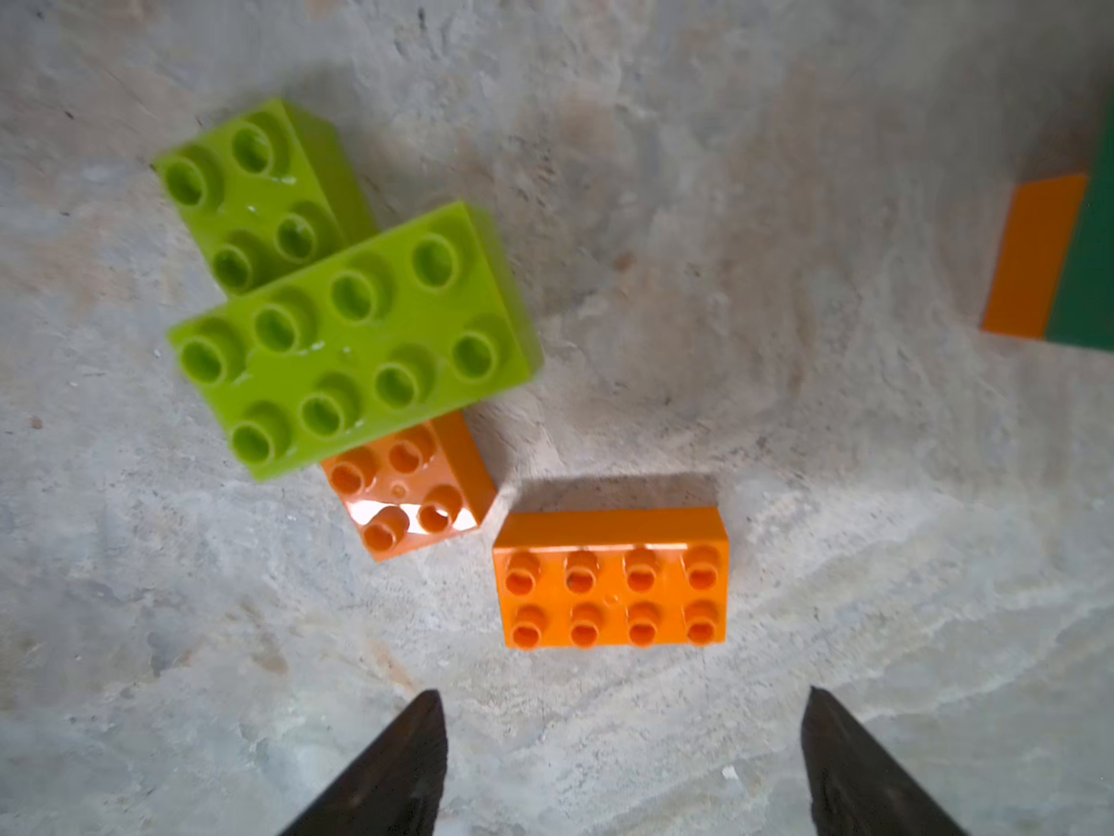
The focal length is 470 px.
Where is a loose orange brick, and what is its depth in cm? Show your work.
Pixel: (611, 579)
Edge pixels: (496, 584), (728, 576)
Apparent span = sqrt((728 - 496)^2 + (584 - 576)^2) = 232 px
True span ≈ 6.2 cm
Distance from the camera = focal length * true span / apparent span = 470 * 6.2 / 232 = 12.6 cm
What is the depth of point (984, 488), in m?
0.138
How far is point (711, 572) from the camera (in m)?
0.126
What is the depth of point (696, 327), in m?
0.126
